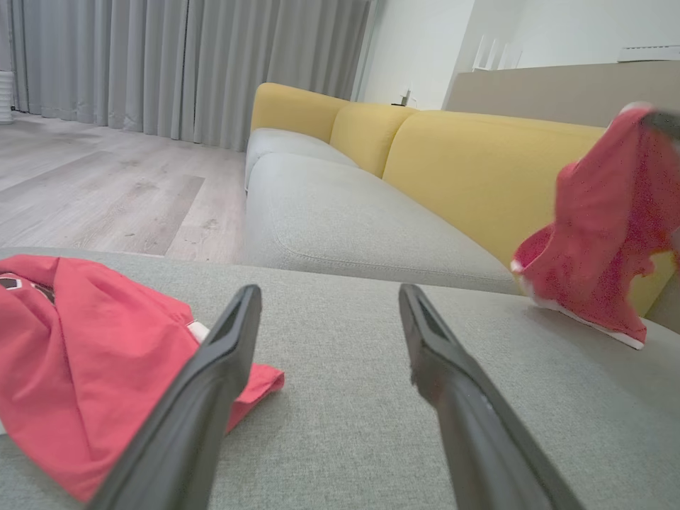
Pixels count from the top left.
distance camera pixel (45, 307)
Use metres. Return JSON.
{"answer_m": 0.197}

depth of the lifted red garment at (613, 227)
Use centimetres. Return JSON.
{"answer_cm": 36.3}

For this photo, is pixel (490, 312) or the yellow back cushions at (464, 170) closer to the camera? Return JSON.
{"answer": "pixel (490, 312)"}

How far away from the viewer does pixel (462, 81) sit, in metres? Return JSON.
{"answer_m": 1.766}

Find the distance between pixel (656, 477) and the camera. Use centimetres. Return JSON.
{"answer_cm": 24.6}

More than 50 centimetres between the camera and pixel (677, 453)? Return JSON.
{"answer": false}

